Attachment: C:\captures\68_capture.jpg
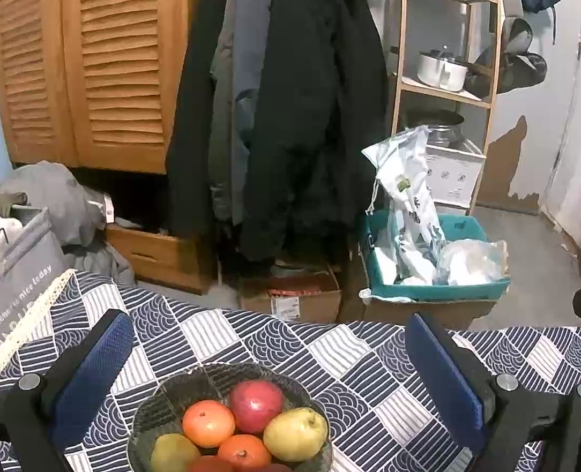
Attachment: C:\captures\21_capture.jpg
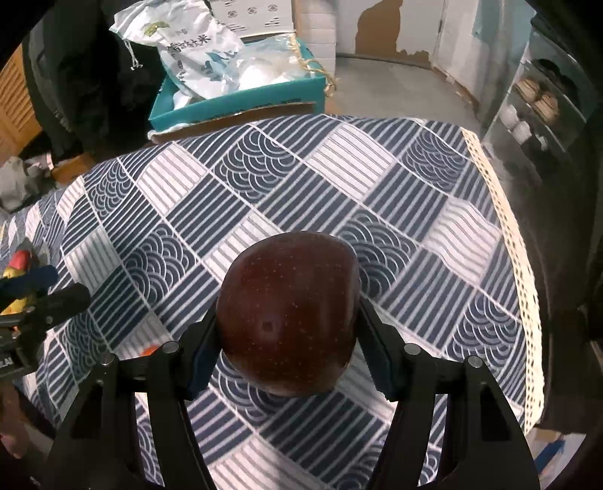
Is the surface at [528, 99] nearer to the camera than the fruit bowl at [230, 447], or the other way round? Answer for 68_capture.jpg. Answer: The fruit bowl at [230, 447]
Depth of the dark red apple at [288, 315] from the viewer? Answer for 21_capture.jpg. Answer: 7.8 centimetres
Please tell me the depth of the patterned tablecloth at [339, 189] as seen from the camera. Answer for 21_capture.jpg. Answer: 23.0 centimetres
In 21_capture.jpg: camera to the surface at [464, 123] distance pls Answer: 82.8 centimetres
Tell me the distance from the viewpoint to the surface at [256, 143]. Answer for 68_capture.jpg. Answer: 62.0 centimetres
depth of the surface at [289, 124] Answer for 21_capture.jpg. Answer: 24.6 centimetres
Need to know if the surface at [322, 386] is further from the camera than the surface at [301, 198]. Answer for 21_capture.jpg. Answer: No
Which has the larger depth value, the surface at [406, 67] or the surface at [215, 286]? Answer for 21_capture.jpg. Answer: The surface at [406, 67]
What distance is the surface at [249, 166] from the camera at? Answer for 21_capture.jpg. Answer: 24.3 centimetres
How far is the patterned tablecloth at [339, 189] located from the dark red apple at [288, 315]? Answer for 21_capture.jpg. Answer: 17.9 centimetres
